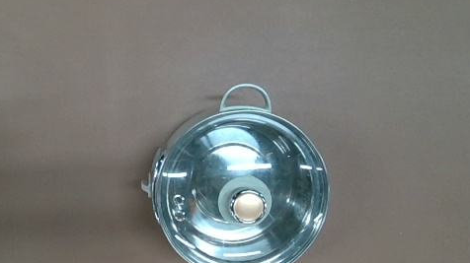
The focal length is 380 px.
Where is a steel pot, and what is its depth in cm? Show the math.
Pixel: (237, 183)
Opposite edges: (174, 249), (304, 134)
Apparent size = √((304 − 174)² + (249 − 134)²) = 174 px
Real size ≈ 23.9 cm
Depth = focal length × real size ÷ apparent size = 380 × 23.9 ÷ 174 = 52.2 cm
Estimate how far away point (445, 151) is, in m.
0.658
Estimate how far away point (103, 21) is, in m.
0.625
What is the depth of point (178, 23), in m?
0.626
